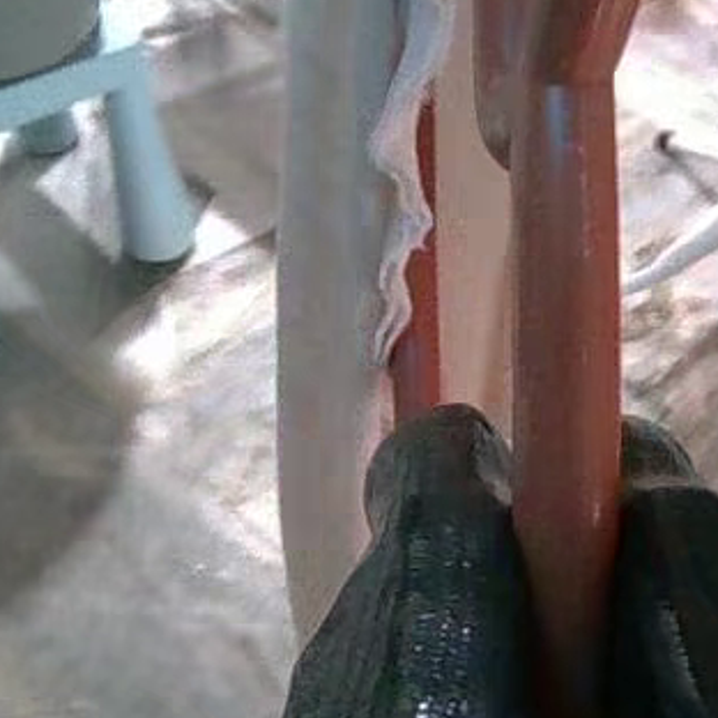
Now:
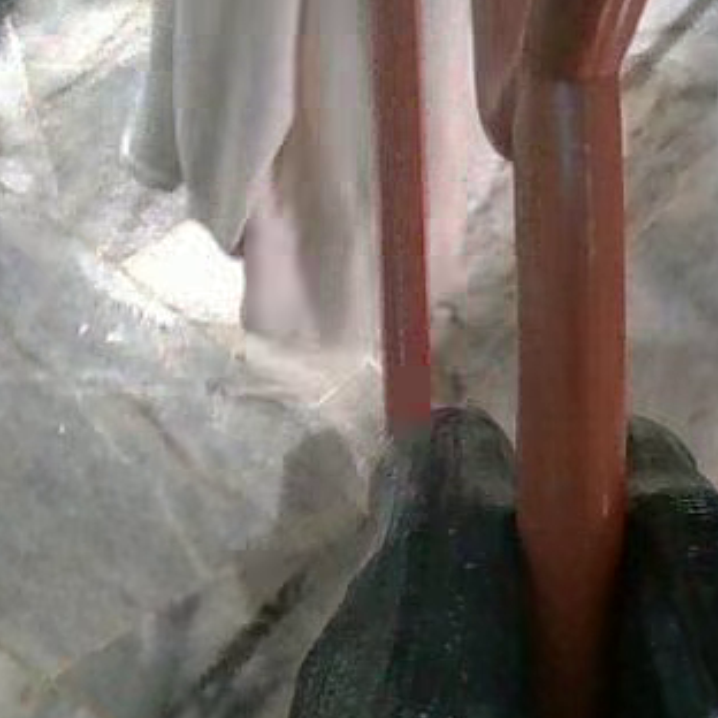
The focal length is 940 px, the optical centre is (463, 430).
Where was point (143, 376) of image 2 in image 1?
[247, 612]
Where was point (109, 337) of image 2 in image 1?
[220, 574]
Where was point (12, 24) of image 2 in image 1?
[167, 300]
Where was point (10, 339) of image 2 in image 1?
[134, 573]
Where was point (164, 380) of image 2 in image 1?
[265, 617]
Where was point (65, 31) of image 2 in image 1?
[209, 305]
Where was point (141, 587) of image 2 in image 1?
out of view
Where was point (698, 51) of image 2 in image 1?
out of view
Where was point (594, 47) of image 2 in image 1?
on the gripper
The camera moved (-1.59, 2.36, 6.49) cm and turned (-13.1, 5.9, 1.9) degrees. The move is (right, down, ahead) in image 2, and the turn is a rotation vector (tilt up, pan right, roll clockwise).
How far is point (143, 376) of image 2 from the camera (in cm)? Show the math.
Match in image 1: (247, 612)
Lens distortion: small
Without the rotation = (247, 612) rotated by (13.1, -5.9, -1.9) degrees = (150, 406)
Parallax in y = 406 - 376 = 30 px
Pixels from centre = 406 - 430 = -24 px
Depth = (focal length × move down - pixels from centre × move ahead) / parallax = (940 × 2.36 - (-24) × 6.49) / 30 = (2218.4 - (-155.76)) / 30 = 2374.16 / 30 = 79.1 cm
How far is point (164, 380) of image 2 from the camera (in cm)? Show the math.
Match in image 1: (265, 617)
Lens distortion: small
Without the rotation = (265, 617) rotated by (13.1, -5.9, -1.9) degrees = (169, 410)
Parallax in y = 410 - 380 = 30 px
Pixels from centre = 410 - 430 = -20 px
Depth = (focal length × move down - pixels from centre × move ahead) / parallax = (940 × 2.36 - (-20) × 6.49) / 30 = (2218.4 - (-129.8)) / 30 = 2348.2 / 30 = 78.3 cm
